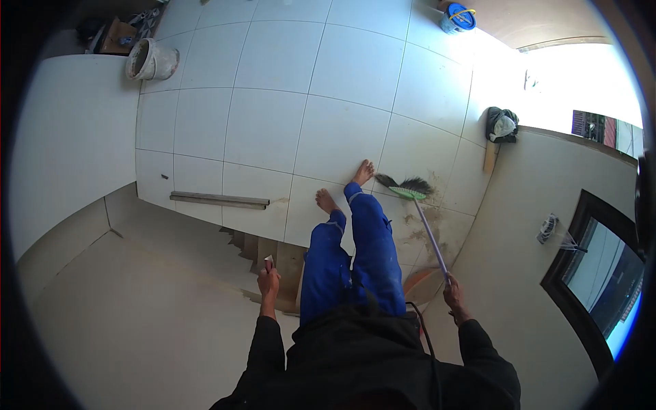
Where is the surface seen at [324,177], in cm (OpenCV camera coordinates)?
(-4.5, -16.0, 128.8)

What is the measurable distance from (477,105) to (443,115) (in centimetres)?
31.6

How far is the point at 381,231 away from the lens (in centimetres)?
68.7

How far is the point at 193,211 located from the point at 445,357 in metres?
2.56

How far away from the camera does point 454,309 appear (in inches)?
21.25

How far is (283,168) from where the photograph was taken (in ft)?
4.26

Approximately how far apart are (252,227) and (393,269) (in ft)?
3.79

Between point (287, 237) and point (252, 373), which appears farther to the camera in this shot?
point (287, 237)

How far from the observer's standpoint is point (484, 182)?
1.27 m

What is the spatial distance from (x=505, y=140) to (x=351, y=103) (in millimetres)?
1105

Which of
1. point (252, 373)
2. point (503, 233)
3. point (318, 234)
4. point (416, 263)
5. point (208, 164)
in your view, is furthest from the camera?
point (416, 263)

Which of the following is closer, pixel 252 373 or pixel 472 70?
pixel 252 373

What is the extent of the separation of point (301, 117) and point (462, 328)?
4.203 ft

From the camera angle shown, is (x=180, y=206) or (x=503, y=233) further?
(x=180, y=206)

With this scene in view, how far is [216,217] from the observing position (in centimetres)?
146.7

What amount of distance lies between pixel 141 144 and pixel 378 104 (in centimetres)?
208.6

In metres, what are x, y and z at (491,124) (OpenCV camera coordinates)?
(1.113, -0.549, 1.070)

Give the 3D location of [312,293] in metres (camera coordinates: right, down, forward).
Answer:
(-0.053, 0.255, 0.557)

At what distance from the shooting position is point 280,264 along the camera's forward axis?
1.81 metres

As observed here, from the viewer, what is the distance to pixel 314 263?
0.69 metres

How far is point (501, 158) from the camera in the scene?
3.738 feet

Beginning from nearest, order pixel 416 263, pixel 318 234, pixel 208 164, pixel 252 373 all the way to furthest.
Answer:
pixel 252 373
pixel 318 234
pixel 208 164
pixel 416 263

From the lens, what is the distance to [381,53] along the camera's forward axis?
102.4 cm
